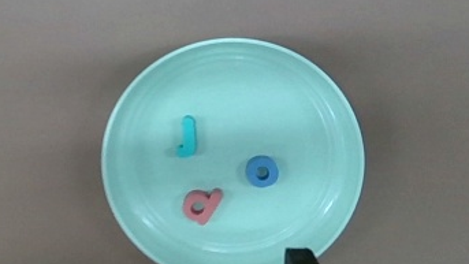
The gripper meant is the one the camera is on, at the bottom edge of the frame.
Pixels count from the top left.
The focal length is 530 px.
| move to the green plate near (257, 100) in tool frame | right: 3 inches, up: 0 inches, forward: 10 inches |
